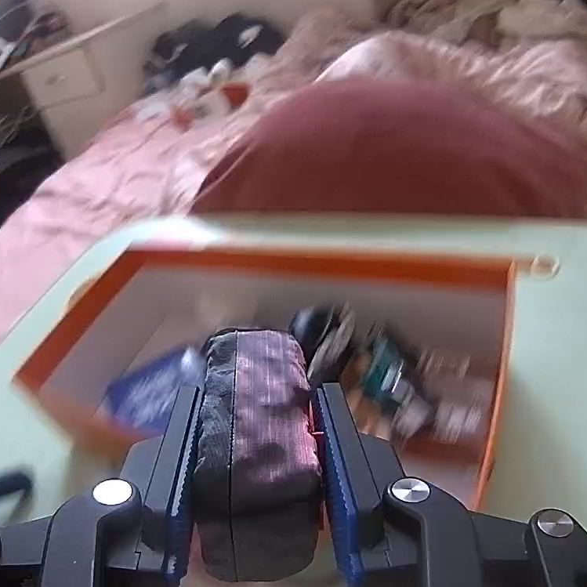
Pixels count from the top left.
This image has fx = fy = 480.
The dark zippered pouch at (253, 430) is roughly 1in across.
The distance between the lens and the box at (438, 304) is 9in.
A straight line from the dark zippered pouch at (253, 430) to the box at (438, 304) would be 6in long.
